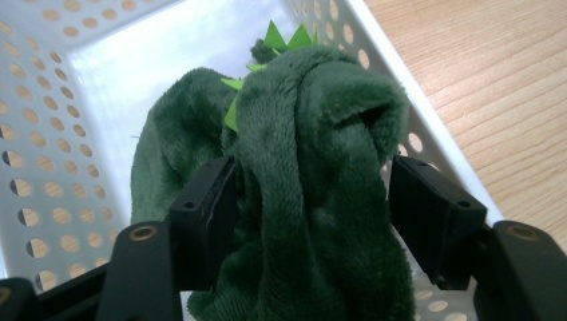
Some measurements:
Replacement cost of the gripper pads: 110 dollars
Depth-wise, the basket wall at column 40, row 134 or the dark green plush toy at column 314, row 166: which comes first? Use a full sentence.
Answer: The basket wall at column 40, row 134 and the dark green plush toy at column 314, row 166 differ in depth, and the closer of them is the dark green plush toy.
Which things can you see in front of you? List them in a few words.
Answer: Plush item, basket, wooden surface, gripper fingers
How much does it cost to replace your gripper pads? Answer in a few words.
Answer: 110 dollars
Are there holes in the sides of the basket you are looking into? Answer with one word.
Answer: Yes
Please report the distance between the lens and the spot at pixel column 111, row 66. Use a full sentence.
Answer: Looking through the camera, the spot at pixel column 111, row 66 is about 20.1 centimetres away.
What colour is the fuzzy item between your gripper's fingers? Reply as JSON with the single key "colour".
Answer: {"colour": "dark green"}
